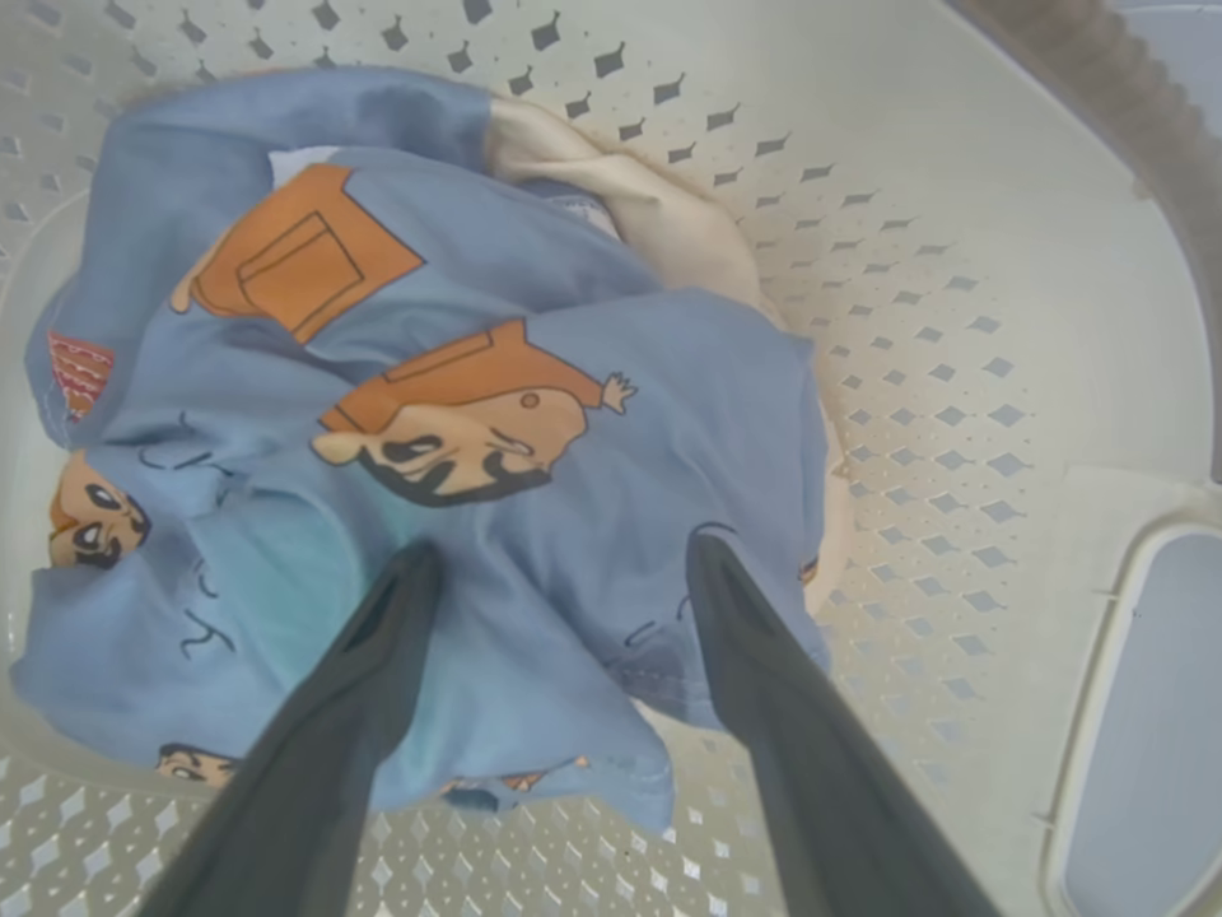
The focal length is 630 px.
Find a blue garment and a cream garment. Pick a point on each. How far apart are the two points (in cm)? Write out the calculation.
Blue garment: pixel (660, 419), depth: about 10.8 cm
Cream garment: pixel (660, 217), depth: about 14.1 cm
Offset across the image: about 4.7 cm
Depth offset = 14.1 - 10.8 = 3.3 cm
Total distance = sqrt(offset across the image^2 + depth offset^2) = sqrt(4.7^2 + 3.3^2) = 5.7 cm
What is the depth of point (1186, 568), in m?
0.128
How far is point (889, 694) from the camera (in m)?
0.176
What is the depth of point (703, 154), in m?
0.133
